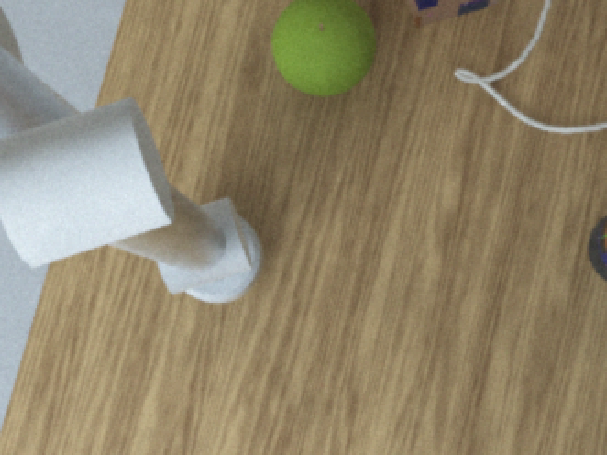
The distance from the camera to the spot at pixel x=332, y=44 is 78.8 centimetres.
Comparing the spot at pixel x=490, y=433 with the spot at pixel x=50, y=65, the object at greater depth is the spot at pixel x=50, y=65.
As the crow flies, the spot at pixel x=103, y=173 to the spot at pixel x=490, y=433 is 49.3 centimetres.
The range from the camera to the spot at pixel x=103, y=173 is 40.7 centimetres.
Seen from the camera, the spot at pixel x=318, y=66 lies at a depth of 79.3 centimetres.
